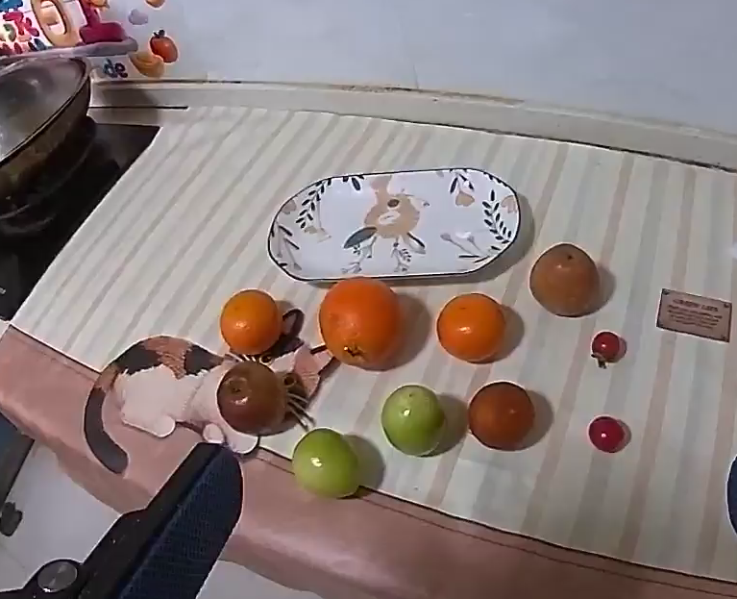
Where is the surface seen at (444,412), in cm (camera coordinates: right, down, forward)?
(6.5, 10.0, 51.6)

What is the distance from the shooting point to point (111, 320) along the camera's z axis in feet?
2.234

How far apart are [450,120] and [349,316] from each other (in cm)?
36.2

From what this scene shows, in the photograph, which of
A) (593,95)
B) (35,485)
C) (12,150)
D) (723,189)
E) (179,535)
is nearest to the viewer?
(179,535)

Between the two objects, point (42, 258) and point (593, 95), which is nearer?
point (593, 95)

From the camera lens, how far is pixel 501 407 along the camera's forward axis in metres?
0.452

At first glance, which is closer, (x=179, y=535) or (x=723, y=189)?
(x=179, y=535)

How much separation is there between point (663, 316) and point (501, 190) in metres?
0.224

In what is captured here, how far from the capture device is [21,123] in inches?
28.95

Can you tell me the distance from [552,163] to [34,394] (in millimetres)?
691

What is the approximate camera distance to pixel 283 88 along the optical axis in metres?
0.838

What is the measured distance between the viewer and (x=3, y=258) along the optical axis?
0.820 m

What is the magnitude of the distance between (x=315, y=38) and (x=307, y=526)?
603mm

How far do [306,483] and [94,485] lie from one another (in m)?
0.350

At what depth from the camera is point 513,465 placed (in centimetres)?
47.0

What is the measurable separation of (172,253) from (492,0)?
490mm

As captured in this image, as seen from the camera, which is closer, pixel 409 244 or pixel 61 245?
pixel 409 244

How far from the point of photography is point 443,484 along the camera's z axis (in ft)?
1.561

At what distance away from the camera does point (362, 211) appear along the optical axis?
2.238 ft

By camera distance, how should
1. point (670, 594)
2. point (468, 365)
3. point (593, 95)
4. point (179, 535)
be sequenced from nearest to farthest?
point (179, 535) → point (670, 594) → point (468, 365) → point (593, 95)

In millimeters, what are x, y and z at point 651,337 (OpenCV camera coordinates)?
(261, 37, 508)

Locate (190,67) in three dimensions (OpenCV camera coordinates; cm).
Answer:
(-30.3, -36.9, 89.4)

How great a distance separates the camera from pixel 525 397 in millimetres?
461
